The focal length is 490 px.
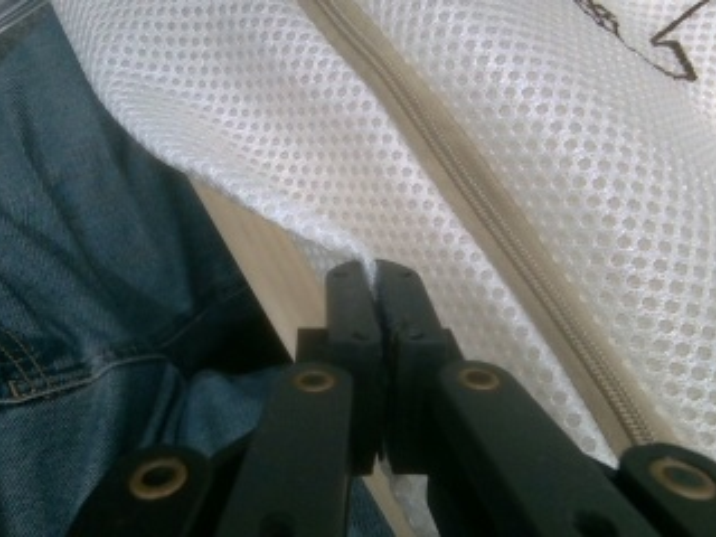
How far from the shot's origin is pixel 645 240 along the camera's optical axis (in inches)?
4.22

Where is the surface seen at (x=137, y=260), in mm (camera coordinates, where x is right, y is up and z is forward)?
(-112, 4, 239)

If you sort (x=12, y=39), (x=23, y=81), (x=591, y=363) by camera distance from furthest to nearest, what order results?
1. (x=12, y=39)
2. (x=23, y=81)
3. (x=591, y=363)

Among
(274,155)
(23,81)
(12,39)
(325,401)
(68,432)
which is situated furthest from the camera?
(12,39)

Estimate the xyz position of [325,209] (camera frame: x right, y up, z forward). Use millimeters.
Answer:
(-9, 16, 128)

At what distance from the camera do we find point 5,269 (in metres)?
0.21

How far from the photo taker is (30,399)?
191 mm

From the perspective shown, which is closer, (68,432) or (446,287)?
(446,287)

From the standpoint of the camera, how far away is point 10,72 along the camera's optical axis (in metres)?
0.23

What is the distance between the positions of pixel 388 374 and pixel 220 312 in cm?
20.7

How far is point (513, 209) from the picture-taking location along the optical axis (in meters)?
0.12

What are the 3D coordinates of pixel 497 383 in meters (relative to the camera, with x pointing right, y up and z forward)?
(0.020, -0.016, 0.070)

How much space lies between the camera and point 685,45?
6.49 inches

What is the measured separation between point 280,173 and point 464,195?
0.05 metres

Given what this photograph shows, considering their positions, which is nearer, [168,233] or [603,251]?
[603,251]

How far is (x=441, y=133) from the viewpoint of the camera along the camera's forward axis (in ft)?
0.40

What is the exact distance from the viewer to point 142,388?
219 mm

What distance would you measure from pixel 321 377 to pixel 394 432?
19 mm

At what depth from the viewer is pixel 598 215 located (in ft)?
0.36

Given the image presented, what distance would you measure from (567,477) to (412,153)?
82 millimetres

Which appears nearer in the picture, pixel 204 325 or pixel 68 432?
pixel 68 432

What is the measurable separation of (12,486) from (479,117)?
0.21 m
